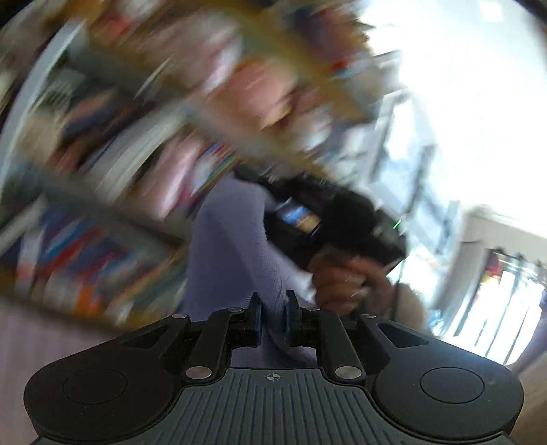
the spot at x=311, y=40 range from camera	55.9 cm
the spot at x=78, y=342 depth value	39.3 cm
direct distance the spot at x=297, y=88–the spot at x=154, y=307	71.6 cm
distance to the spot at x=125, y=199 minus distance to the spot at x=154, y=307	-15.9 cm
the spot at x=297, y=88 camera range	63.1 cm
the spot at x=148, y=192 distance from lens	48.7 cm
